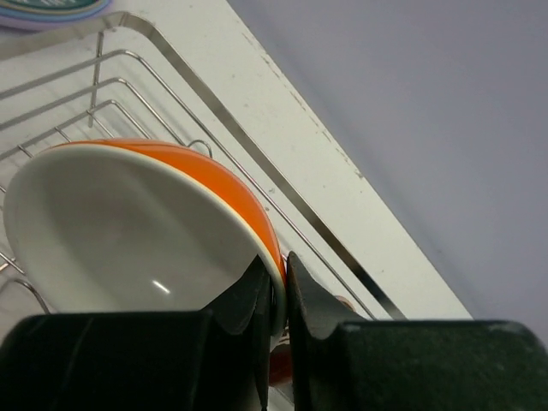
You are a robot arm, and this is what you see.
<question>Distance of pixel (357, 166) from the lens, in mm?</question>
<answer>573 millimetres or so.</answer>
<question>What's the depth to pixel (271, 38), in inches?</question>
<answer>Depth: 20.7 inches.</answer>
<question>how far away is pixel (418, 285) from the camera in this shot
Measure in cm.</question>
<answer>Maybe 56.3 centimetres.</answer>
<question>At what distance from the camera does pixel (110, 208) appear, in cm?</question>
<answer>15.1 centimetres, roughly.</answer>
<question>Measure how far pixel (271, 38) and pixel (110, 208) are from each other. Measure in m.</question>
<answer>They're about 0.465 metres apart.</answer>
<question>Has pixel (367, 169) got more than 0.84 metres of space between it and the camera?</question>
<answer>No.</answer>
